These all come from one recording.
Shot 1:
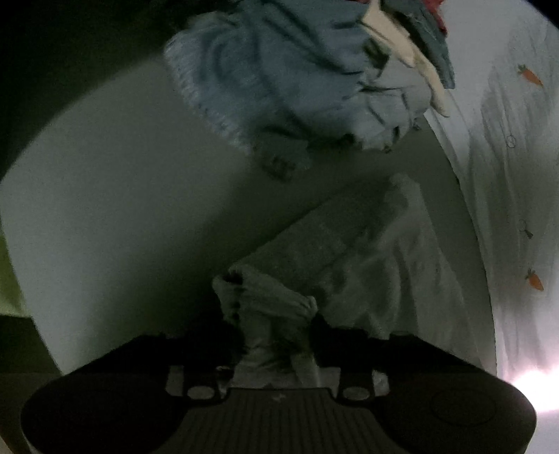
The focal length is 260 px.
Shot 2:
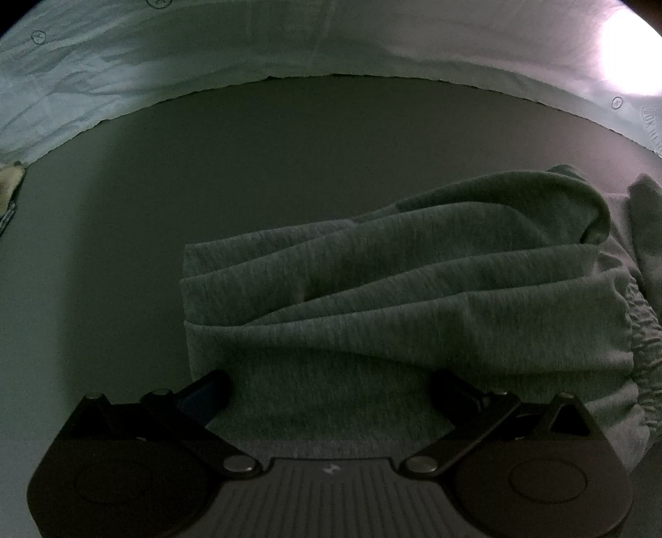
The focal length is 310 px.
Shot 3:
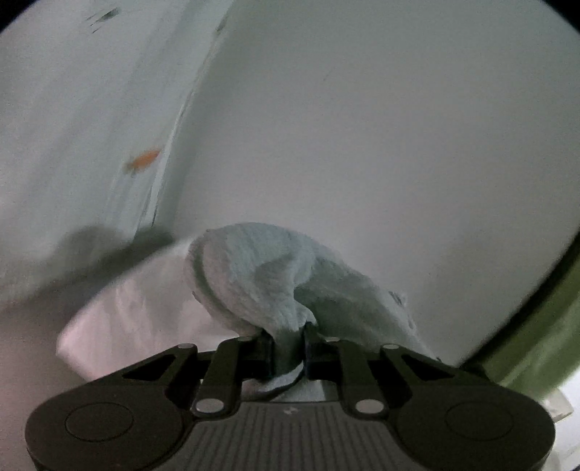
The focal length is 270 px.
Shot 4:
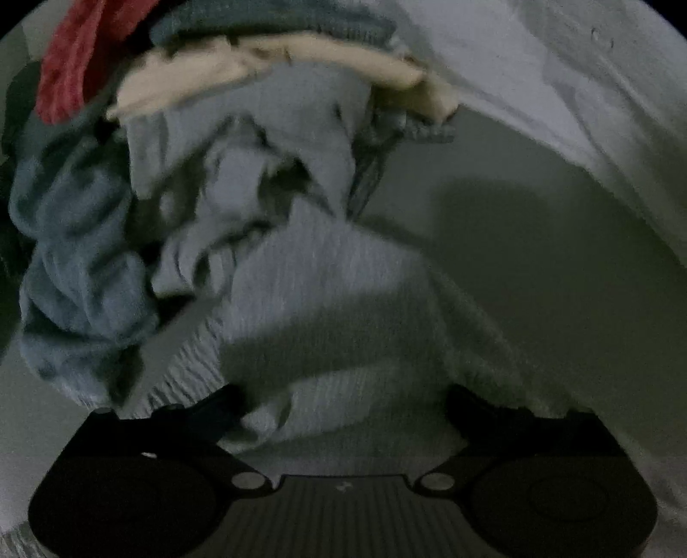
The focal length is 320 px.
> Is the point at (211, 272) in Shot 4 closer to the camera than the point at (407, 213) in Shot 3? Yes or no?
yes
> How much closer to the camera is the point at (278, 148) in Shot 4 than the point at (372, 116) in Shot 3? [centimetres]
20.2 cm
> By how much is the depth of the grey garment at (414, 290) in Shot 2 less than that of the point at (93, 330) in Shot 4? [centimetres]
2.8 cm
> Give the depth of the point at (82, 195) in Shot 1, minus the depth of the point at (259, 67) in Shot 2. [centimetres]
-13.0 cm
